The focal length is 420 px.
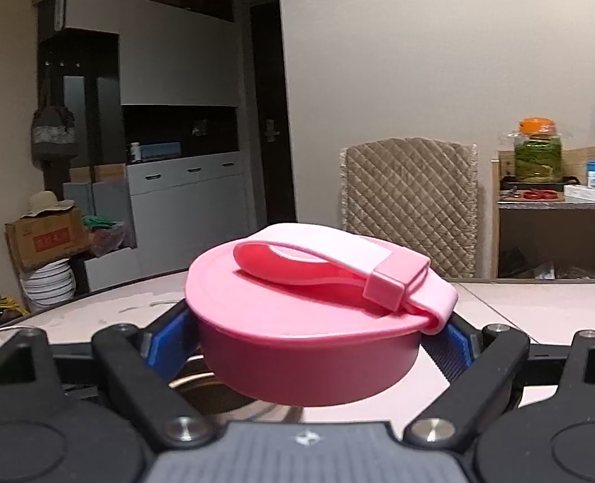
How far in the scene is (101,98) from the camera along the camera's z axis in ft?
7.372

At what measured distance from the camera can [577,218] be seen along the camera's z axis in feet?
3.384

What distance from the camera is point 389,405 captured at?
33.4 cm

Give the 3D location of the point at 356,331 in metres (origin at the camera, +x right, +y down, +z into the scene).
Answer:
(0.015, 0.023, 0.106)

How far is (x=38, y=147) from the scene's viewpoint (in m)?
1.963

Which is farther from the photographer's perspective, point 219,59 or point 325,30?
point 219,59

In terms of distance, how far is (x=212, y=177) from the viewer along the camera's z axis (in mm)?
2936

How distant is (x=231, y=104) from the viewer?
3.074 m

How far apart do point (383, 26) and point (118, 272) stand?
185.7 centimetres

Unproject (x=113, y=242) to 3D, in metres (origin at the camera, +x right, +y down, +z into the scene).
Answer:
(-1.035, 0.022, 2.230)

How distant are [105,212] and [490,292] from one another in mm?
2346

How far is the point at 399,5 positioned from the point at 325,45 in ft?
0.980

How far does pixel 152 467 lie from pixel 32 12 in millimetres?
2713

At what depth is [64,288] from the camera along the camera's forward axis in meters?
1.933

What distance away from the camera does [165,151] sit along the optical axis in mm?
2779

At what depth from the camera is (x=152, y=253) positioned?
8.074 ft

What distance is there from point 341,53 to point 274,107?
186.6 centimetres

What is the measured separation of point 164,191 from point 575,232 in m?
2.236

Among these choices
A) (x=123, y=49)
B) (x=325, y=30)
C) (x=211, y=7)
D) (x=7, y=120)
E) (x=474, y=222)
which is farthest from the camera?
(x=211, y=7)

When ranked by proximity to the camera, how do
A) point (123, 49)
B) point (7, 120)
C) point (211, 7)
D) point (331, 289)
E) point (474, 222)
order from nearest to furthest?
point (331, 289) < point (474, 222) < point (7, 120) < point (123, 49) < point (211, 7)

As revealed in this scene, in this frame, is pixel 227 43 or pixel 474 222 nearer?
pixel 474 222

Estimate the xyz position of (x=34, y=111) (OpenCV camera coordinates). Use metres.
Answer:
(-1.514, -0.709, 1.992)

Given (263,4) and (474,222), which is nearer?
(474,222)
